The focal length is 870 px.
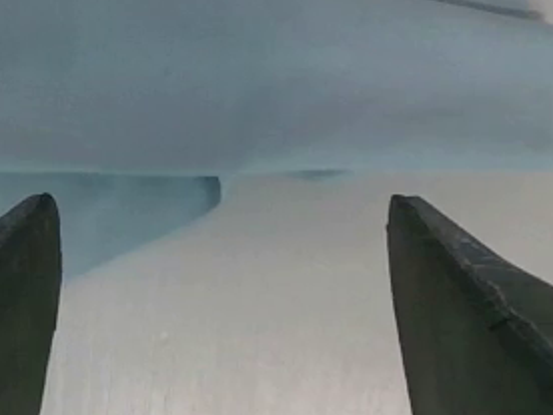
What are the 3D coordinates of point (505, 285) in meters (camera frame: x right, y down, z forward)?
(0.027, 0.009, 0.106)

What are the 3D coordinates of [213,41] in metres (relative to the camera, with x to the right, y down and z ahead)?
(-0.014, -0.036, 0.182)

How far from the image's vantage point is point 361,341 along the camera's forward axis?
20.1 centimetres

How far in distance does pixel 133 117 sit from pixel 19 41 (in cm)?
2.8

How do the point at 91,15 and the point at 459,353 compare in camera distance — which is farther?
the point at 91,15

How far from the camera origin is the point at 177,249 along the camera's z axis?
188mm

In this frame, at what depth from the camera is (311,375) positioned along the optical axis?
200mm

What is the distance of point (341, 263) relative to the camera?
19.7cm

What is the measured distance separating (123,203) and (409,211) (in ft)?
0.23

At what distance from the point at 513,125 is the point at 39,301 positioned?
0.12m

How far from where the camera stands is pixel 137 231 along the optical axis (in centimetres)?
18.6

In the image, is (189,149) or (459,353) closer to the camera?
(459,353)

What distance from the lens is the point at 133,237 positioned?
186 millimetres

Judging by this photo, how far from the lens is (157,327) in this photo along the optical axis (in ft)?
0.62

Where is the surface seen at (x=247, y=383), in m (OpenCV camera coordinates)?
(-0.007, 0.039, 0.197)

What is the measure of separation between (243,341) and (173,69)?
6.2 centimetres

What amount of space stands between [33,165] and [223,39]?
48 mm

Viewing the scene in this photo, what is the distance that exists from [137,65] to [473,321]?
0.10 metres

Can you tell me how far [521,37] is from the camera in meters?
0.20

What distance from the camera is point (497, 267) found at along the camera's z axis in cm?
11.4
